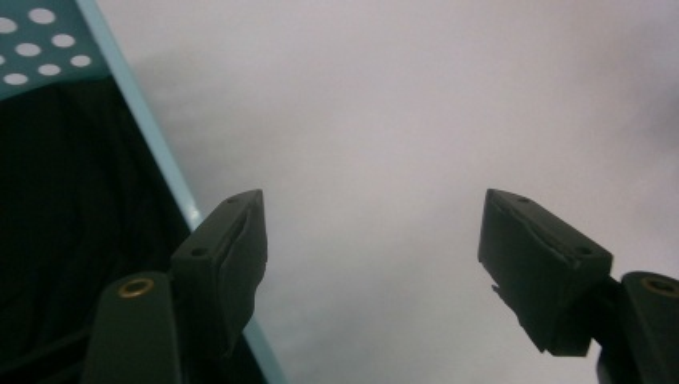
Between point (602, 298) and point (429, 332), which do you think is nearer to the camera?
point (602, 298)

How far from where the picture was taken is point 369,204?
23.1 cm

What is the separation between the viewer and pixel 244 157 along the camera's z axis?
0.217 meters

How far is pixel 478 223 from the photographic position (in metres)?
0.248

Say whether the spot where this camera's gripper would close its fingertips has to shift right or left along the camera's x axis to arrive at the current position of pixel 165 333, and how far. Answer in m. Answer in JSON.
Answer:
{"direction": "left", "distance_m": 0.037}

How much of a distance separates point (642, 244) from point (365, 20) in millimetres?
286

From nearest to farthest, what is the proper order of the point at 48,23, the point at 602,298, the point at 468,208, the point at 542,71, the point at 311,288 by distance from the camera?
the point at 602,298 → the point at 48,23 → the point at 311,288 → the point at 468,208 → the point at 542,71

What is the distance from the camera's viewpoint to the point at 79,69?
18.2 centimetres

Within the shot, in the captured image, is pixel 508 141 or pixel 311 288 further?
pixel 508 141

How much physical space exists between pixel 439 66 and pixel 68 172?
0.830ft

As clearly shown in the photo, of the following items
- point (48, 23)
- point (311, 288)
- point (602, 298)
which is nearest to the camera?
point (602, 298)

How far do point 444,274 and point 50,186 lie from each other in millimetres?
237

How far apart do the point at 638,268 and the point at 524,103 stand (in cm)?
16.0

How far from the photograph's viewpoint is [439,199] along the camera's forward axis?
9.63 inches

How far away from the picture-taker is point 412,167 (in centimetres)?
24.4

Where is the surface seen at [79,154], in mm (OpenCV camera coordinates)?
(-143, -21, 189)

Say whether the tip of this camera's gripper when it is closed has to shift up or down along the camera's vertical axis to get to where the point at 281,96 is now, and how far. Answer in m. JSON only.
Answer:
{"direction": "up", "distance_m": 0.071}

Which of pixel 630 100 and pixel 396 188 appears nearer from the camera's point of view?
pixel 396 188

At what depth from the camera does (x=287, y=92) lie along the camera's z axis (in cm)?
23.3

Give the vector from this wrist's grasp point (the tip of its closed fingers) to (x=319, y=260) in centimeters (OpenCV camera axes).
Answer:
(-2.2, 3.5, 10.2)

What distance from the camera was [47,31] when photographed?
0.156 meters

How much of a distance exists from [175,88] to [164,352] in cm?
20.2

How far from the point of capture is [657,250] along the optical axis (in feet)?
0.931

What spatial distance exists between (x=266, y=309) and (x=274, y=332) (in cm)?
1.4

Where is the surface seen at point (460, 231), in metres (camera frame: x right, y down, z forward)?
(0.085, 0.027, 0.244)

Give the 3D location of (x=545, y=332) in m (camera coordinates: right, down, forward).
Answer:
(0.045, 0.030, 0.075)

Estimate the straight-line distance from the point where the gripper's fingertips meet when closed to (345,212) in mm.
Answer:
113
